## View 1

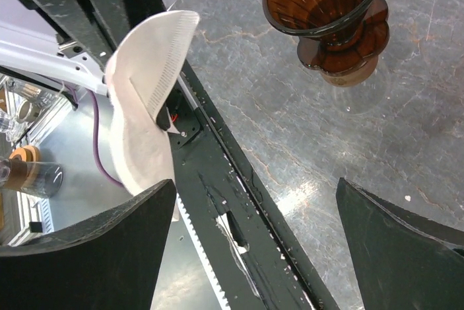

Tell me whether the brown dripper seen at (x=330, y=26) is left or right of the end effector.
right

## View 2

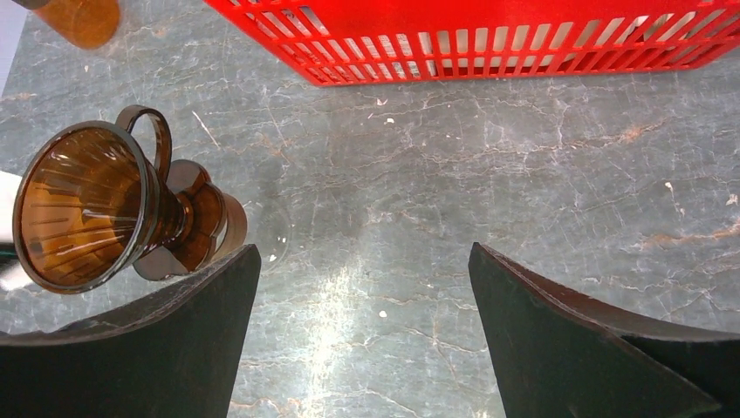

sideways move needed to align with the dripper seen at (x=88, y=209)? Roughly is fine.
left: 195 mm

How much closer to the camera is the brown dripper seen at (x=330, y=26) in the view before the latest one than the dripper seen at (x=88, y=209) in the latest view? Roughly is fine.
50 mm

